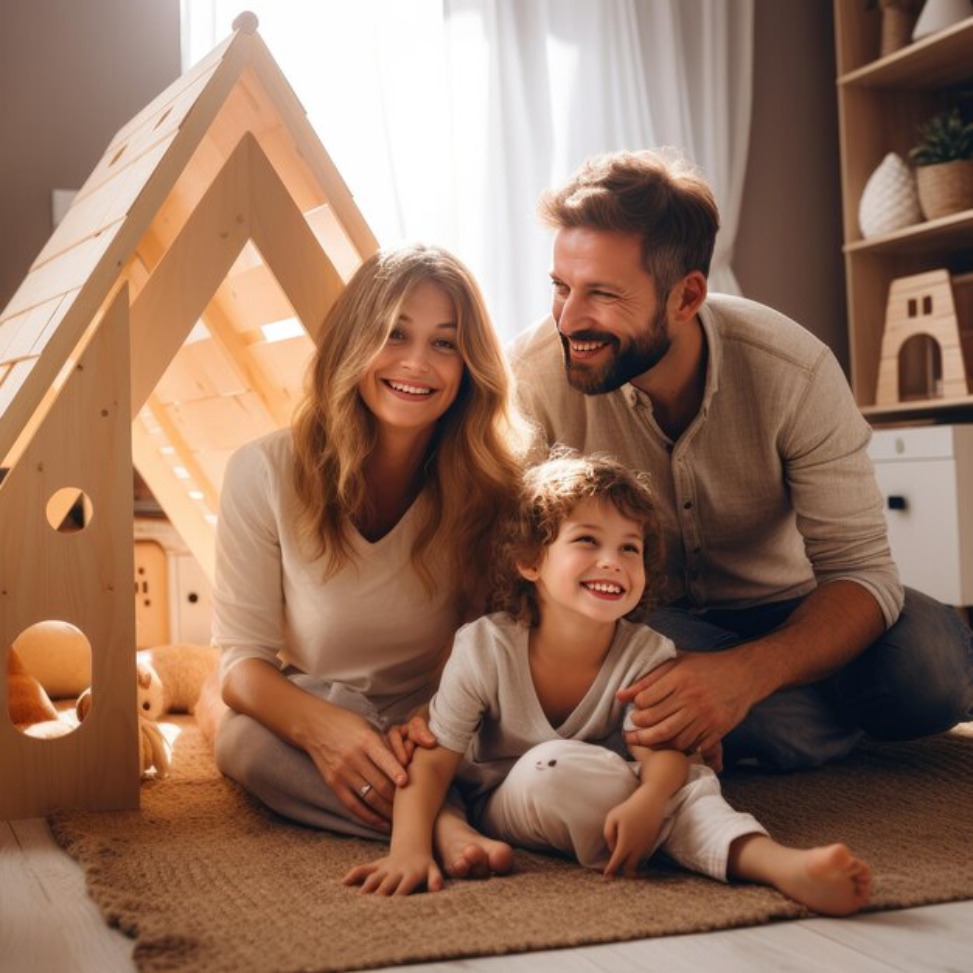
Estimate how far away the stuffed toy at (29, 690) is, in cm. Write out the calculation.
Opposite edges: (9, 650), (53, 721)
True size ≈ 12.0 cm
Size in the image = √((53 - 9)² + (721 - 650)²) = 84 px
Focal length ≈ 1220 px
Distance = focal length × true size / size in the image = 1220 × 12.0 / 84 = 174.3 cm
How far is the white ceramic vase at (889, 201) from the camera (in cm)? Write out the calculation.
Opposite edges: (889, 153), (889, 233)
True size ≈ 19.4 cm
Size in the image = 233 - 153 = 80 px
Distance = focal length × true size / size in the image = 1220 × 19.4 / 80 = 295.9 cm
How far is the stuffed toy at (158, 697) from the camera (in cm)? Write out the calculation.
Opposite edges: (204, 645), (142, 776)
True size ≈ 25.3 cm
Size in the image = √((204 - 142)² + (776 - 645)²) = 145 px
Distance = focal length × true size / size in the image = 1220 × 25.3 / 145 = 212.9 cm
